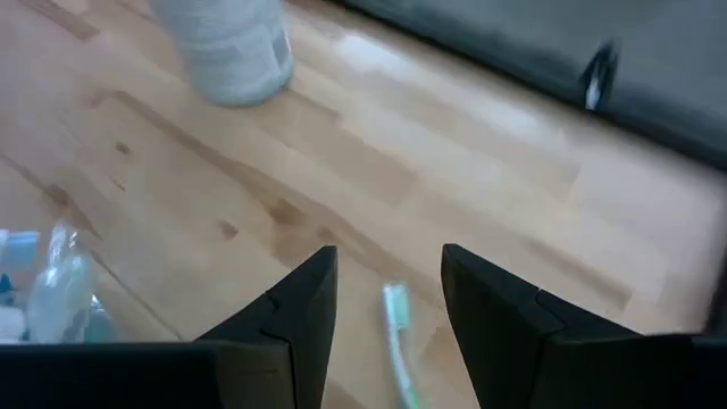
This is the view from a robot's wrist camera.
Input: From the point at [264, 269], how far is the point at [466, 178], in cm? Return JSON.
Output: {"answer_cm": 18.6}
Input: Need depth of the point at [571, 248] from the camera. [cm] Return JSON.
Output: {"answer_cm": 29.1}
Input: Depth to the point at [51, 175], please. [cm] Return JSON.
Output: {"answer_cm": 34.0}
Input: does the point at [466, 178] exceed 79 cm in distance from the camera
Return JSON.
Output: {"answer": false}
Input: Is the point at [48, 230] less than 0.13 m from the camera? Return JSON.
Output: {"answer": false}
